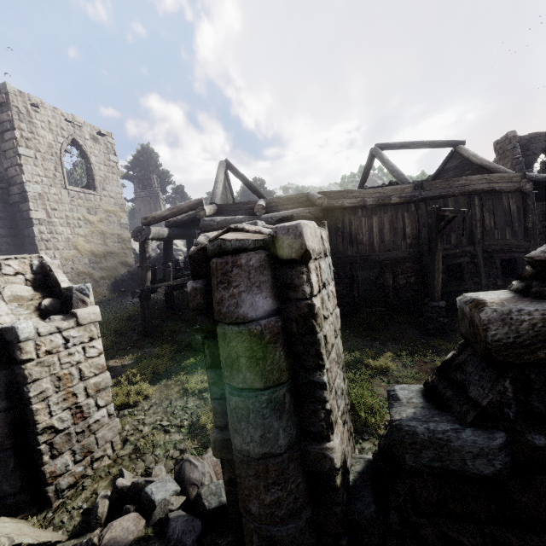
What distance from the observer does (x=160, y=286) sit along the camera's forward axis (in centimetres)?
1032

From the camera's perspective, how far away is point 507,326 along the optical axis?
2.15 metres

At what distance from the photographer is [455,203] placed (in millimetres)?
12141

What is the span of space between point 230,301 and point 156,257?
1715 centimetres

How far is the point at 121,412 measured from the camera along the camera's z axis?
6414 mm

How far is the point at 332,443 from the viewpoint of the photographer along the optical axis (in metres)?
2.54

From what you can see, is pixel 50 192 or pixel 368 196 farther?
pixel 50 192

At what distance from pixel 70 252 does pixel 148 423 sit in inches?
496

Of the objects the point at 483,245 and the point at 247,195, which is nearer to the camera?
the point at 483,245

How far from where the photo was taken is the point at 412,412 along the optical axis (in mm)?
2641

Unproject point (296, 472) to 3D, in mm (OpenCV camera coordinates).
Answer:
(218, 1847, 2531)

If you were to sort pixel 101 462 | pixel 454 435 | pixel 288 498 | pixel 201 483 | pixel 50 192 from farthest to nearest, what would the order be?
pixel 50 192
pixel 101 462
pixel 201 483
pixel 288 498
pixel 454 435

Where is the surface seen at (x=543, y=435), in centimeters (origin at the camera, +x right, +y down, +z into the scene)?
(214, 128, 215)

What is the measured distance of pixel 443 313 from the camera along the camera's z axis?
408 inches

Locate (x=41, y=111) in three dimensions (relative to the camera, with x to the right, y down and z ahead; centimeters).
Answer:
(-1200, -838, 1415)

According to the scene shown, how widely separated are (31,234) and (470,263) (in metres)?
20.7

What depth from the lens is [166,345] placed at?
962 centimetres

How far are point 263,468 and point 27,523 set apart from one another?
441 cm

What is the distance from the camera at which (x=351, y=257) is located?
12352 millimetres

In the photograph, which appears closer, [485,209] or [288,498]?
[288,498]

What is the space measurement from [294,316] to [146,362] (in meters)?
7.42

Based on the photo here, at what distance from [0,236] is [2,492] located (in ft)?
43.7

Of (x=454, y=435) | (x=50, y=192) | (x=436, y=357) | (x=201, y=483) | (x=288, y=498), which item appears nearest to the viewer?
(x=454, y=435)
